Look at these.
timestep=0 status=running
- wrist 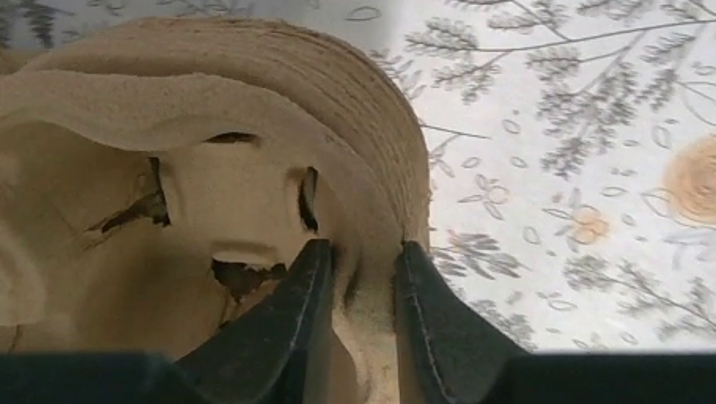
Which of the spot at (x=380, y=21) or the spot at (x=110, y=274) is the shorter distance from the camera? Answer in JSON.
{"estimate": "spot at (x=110, y=274)"}

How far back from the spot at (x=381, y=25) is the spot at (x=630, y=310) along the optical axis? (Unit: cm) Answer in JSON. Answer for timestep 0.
{"estimate_cm": 5}

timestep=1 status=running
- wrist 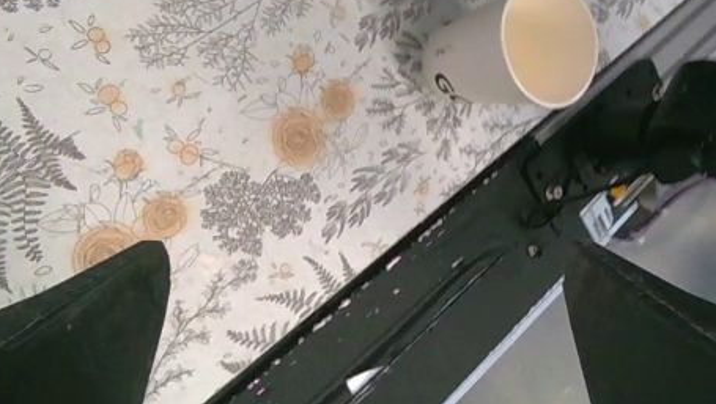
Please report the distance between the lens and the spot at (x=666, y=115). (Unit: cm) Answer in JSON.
{"estimate_cm": 50}

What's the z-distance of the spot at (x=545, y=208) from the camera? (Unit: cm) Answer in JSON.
{"estimate_cm": 58}

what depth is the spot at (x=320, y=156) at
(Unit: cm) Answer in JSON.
{"estimate_cm": 48}

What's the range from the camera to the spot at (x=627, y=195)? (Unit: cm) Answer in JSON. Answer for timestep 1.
{"estimate_cm": 64}

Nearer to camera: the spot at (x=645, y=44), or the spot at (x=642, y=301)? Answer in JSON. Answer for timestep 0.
{"estimate": "spot at (x=645, y=44)"}

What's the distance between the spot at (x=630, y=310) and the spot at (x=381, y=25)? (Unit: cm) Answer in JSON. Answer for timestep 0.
{"estimate_cm": 16}

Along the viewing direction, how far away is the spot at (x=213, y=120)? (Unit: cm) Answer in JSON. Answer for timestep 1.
{"estimate_cm": 45}

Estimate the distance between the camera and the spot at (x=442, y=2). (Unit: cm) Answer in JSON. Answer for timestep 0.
{"estimate_cm": 23}

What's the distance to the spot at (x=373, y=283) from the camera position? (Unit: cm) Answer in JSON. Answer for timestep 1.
{"estimate_cm": 51}

